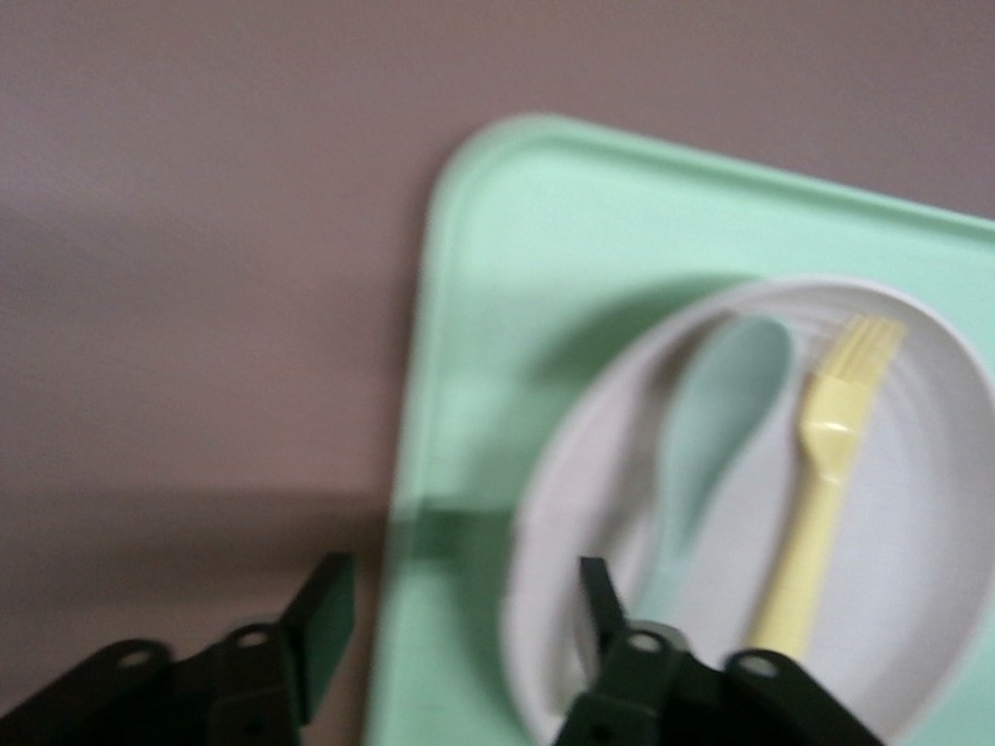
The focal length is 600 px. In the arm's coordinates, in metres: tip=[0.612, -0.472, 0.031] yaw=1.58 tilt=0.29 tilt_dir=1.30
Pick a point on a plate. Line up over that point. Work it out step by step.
Plate: at (918, 577)
Where the gripper would land: (444, 560)
Error right in the image ≈ 0.182 m
Error up in the image ≈ -0.028 m
Image right, in the arm's axes = (cos(yaw), sin(yaw)) = (cos(1.58), sin(1.58)) = (-0.009, 1.000)
Image up, in the arm's axes = (-sin(yaw), cos(yaw)) = (-1.000, -0.009)
Move = error right × image right + error up × image up = 0.182 × (-0.009, 1.000) + (-0.028) × (-1.000, -0.009) = (0.026, 0.182) m
New position = tip + move = (0.612, -0.472) + (0.026, 0.182) = (0.638, -0.290) m
Distance to move = √(0.026² + 0.182²) = 0.184 m
Lined up to begin with (within 0.02 m)? 0.184 ≥ 0.02, so no
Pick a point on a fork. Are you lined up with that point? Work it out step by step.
Fork: at (824, 484)
Where the gripper would land: (444, 560)
Error right in the image ≈ 0.132 m
Error up in the image ≈ 0.016 m
Image right, in the arm's axes = (cos(yaw), sin(yaw)) = (cos(1.58), sin(1.58)) = (-0.009, 1.000)
Image up, in the arm's axes = (-sin(yaw), cos(yaw)) = (-1.000, -0.009)
Move = error right × image right + error up × image up = 0.132 × (-0.009, 1.000) + 0.016 × (-1.000, -0.009) = (-0.017, 0.132) m
New position = tip + move = (0.612, -0.472) + (-0.017, 0.132) = (0.595, -0.340) m
Distance to move = √((-0.017)² + 0.132²) = 0.133 m
Lined up (within 0.02 m)? 0.133 ≥ 0.02, so no
